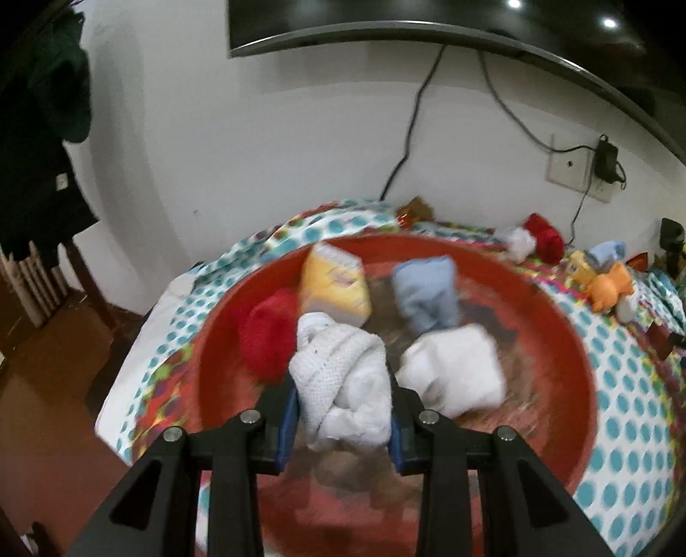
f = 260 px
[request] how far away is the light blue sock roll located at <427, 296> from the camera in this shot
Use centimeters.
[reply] About 20.6 cm
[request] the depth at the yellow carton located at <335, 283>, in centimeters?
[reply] About 22.6 cm
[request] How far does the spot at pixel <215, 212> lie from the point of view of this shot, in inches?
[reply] About 21.8 in
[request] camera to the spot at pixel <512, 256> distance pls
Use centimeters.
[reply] About 31.0 cm
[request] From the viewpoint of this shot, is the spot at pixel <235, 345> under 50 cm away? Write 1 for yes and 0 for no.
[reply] 1
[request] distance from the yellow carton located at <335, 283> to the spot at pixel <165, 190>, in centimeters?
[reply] About 61.1 cm
